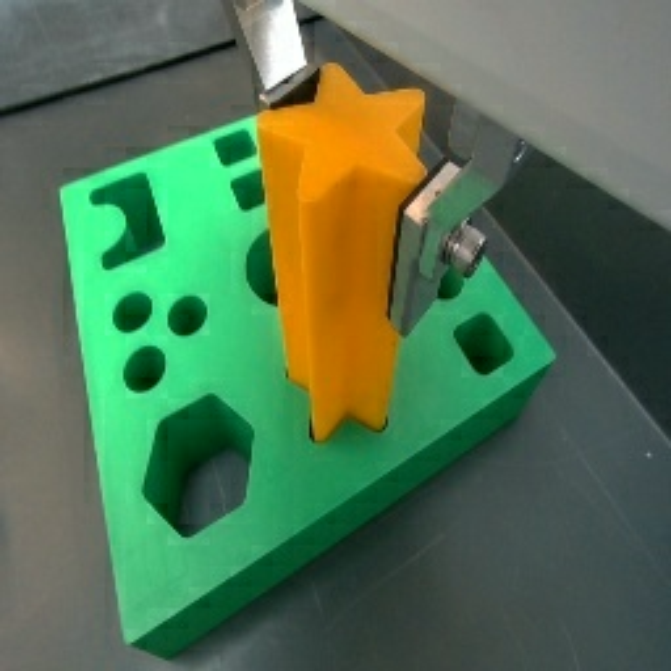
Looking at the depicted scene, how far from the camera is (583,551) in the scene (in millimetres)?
227

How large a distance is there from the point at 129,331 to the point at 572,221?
0.295 m

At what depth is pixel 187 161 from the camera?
289 millimetres

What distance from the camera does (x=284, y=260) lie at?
15.4 cm

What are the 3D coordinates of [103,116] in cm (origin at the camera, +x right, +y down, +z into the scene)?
(-21.7, -15.9, 39.1)

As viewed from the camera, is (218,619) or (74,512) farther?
(74,512)

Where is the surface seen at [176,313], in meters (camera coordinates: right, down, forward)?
(-0.089, -0.010, 0.239)

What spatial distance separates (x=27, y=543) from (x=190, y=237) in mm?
158

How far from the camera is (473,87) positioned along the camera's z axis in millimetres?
79

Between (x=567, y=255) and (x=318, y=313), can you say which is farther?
(x=567, y=255)

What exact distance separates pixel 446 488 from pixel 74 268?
0.800 feet

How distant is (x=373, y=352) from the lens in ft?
0.532

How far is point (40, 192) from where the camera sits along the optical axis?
34.4 cm

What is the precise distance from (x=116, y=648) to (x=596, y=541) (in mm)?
261

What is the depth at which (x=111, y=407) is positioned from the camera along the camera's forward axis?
20.5 centimetres

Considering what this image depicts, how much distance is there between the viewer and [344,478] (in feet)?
0.632

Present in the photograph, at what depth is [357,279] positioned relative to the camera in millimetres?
141

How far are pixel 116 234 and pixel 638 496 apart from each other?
1.118 feet

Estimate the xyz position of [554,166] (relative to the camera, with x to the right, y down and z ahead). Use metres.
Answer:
(0.156, -0.087, 0.279)

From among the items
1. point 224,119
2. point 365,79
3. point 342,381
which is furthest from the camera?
point 365,79

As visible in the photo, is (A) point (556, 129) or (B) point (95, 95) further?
(B) point (95, 95)

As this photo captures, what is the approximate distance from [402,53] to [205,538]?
6.37 inches

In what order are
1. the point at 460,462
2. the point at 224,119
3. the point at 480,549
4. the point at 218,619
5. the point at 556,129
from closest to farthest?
the point at 556,129, the point at 218,619, the point at 480,549, the point at 460,462, the point at 224,119
